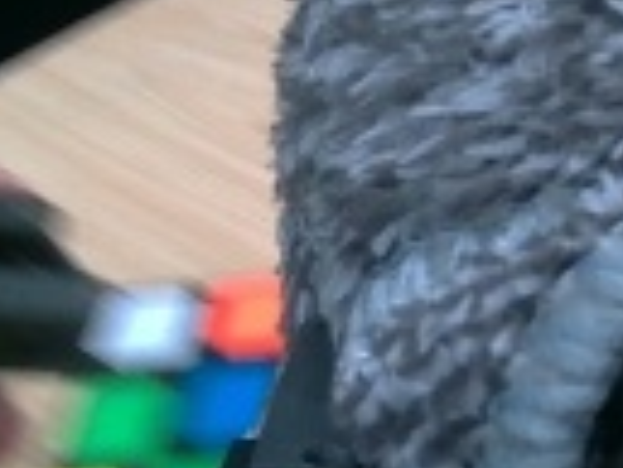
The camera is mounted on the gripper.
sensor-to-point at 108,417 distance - 16 centimeters
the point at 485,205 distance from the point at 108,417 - 10 centimeters
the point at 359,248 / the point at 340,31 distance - 2 centimeters
